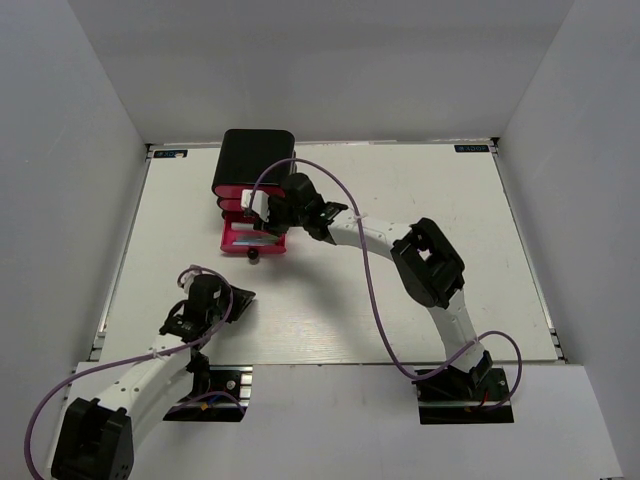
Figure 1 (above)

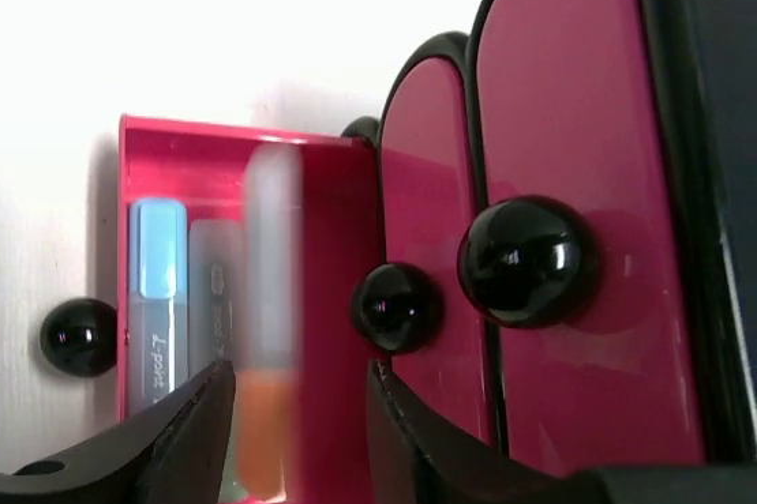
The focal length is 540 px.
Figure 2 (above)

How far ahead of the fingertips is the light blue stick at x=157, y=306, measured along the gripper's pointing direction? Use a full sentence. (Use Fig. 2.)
The approach depth from the fingertips to the light blue stick at x=157, y=306 is about 54 millimeters.

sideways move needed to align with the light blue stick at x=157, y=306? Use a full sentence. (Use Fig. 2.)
To be in line with the light blue stick at x=157, y=306, the fingertips should slide 59 millimeters to the left.

